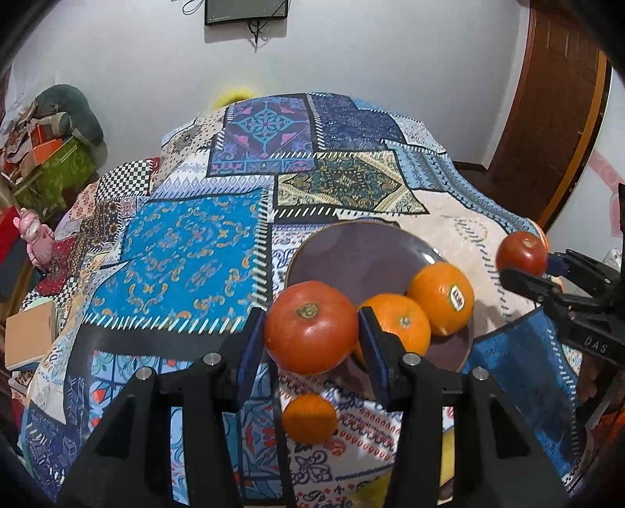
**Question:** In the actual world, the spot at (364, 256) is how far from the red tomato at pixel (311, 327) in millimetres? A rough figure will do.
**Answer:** 166

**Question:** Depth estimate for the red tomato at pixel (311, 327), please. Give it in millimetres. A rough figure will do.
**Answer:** 101

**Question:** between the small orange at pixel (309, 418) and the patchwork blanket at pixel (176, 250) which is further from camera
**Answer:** patchwork blanket

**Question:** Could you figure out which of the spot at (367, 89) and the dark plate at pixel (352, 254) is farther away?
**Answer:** spot at (367, 89)

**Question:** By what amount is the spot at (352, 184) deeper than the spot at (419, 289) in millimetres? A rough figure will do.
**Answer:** 204

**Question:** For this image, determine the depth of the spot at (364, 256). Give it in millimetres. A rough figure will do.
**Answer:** 255

